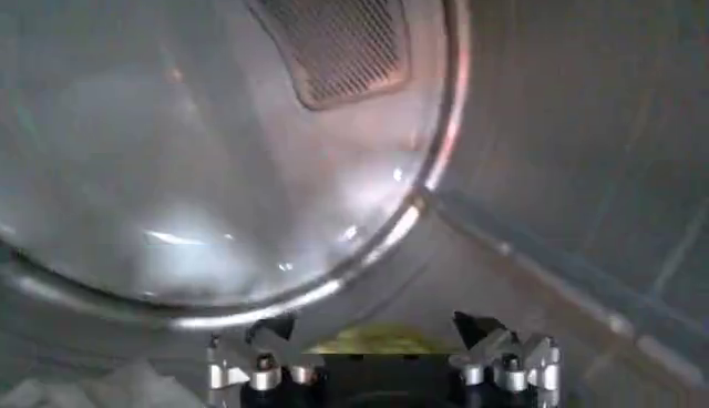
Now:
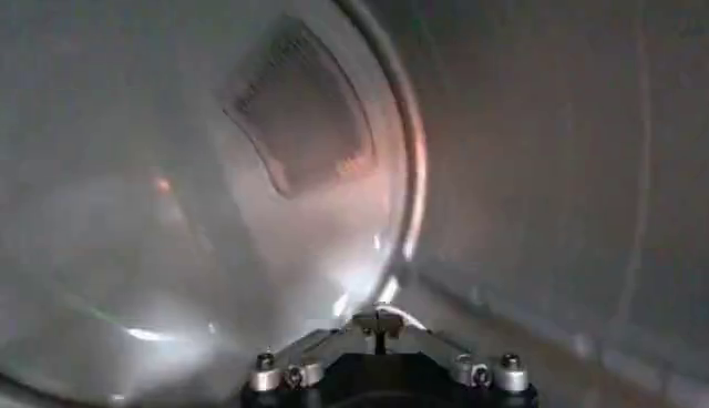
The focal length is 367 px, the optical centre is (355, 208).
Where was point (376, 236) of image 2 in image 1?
[399, 161]
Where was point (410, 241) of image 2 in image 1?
[436, 169]
